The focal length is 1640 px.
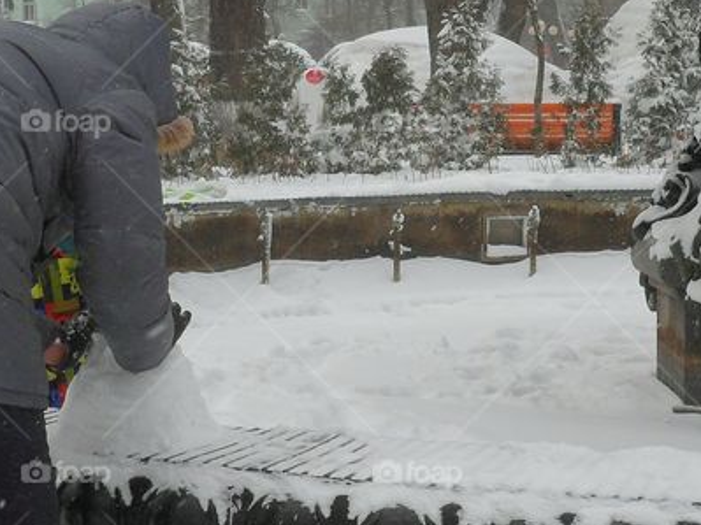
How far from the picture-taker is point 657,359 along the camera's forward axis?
6209mm

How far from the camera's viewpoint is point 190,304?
8932 millimetres

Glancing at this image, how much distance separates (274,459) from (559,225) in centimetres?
700

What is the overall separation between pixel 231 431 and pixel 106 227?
0.63 m

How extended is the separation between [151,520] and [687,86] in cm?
1648

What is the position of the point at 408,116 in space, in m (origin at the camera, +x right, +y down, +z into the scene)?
(0.62, -1.57, 17.59)

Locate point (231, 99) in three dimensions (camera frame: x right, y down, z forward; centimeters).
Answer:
(-123, -168, 1684)

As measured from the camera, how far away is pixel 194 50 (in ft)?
57.6

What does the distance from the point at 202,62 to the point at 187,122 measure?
1401 centimetres

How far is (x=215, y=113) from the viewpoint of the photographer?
16.4 meters

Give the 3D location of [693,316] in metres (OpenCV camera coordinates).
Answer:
(1.17, 0.19, 5.56)

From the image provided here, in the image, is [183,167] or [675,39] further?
[675,39]

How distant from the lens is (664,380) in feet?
19.7

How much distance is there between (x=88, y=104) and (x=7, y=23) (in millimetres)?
262

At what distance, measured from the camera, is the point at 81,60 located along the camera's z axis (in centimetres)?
328

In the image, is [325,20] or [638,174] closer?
[638,174]

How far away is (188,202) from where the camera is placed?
991 cm

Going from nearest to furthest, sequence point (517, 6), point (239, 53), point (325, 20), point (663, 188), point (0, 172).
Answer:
point (0, 172)
point (663, 188)
point (239, 53)
point (517, 6)
point (325, 20)

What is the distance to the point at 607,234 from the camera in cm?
1016

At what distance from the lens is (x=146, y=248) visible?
3241mm

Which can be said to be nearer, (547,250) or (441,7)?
(547,250)

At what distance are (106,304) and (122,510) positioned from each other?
0.44m

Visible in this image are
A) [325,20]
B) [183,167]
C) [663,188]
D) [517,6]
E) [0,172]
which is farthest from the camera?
[325,20]
